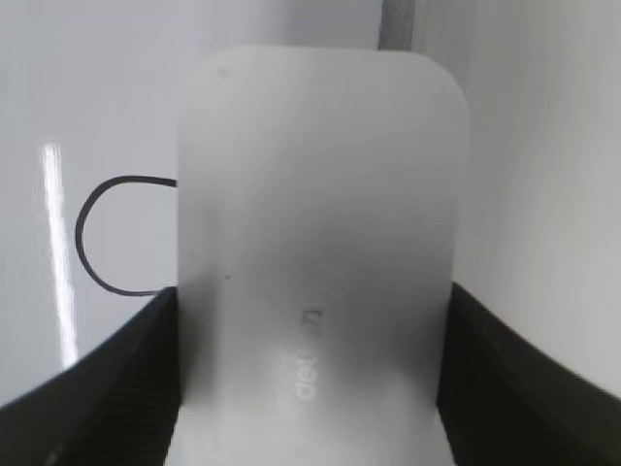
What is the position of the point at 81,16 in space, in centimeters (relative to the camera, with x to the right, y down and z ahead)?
(-10.2, -8.8, 21.3)

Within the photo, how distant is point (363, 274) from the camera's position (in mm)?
102

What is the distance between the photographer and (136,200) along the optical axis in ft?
0.752

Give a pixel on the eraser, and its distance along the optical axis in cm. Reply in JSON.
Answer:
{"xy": [320, 223], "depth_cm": 10.1}

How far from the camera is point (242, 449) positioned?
0.362 ft

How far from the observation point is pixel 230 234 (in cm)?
10.1

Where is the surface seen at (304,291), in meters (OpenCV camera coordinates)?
(-0.002, 0.017, 0.103)

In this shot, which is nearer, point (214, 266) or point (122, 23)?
point (214, 266)

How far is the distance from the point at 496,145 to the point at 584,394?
0.525 ft

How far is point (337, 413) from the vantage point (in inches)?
4.28

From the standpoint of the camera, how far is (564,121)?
8.34 inches

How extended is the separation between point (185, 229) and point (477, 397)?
0.219 ft

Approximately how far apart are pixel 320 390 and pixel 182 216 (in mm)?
49

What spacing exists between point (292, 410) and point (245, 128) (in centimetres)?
6.4

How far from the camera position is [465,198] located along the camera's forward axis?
22.3 centimetres

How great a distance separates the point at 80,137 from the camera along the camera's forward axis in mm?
225

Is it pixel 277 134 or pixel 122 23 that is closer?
pixel 277 134
